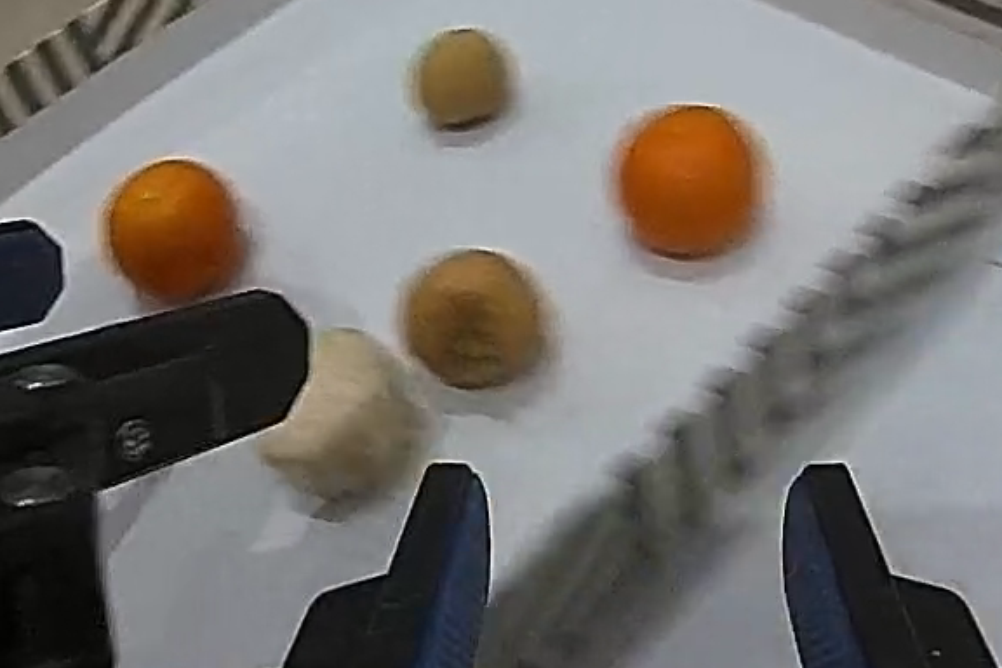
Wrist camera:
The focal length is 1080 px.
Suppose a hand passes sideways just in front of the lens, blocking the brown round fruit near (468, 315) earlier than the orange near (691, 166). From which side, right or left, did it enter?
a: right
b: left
b: left
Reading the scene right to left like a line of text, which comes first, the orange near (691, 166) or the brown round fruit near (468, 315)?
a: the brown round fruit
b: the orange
b: the orange
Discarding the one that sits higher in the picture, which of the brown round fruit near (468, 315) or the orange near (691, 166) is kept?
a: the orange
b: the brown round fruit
b: the brown round fruit
